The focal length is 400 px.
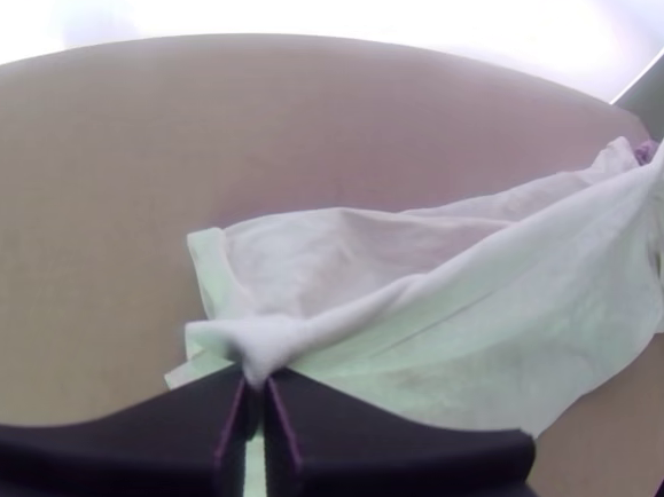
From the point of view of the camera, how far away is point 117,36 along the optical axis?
1.501ft

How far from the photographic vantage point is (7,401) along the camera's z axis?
0.157m

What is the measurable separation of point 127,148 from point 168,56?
0.104 m

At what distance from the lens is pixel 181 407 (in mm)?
63

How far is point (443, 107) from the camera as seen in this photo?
0.361 metres

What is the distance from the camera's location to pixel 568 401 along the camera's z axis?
0.892 ft

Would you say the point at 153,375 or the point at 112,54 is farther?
the point at 112,54

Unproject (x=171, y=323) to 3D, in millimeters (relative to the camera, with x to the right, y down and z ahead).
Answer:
(-91, 43, 209)

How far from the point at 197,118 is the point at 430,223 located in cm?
18.4

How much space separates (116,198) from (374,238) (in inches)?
6.65

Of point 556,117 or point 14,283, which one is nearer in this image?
point 14,283

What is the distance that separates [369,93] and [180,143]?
0.173 m

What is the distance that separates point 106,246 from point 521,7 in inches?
30.76

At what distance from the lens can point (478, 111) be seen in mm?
380

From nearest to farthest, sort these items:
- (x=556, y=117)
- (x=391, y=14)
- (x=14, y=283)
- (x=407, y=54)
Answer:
1. (x=14, y=283)
2. (x=407, y=54)
3. (x=556, y=117)
4. (x=391, y=14)

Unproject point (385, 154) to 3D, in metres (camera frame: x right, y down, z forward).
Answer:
(0.045, -0.075, 0.310)

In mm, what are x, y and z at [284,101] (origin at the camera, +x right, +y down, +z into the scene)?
(-34, -118, 300)

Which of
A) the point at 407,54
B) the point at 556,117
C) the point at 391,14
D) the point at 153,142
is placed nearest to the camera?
the point at 153,142

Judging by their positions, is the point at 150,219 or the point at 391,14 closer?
the point at 150,219

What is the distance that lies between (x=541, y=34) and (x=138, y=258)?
2.776 ft

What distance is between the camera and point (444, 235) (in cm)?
27.1

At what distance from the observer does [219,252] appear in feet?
0.747

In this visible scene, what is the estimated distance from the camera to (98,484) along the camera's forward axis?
3.3 centimetres
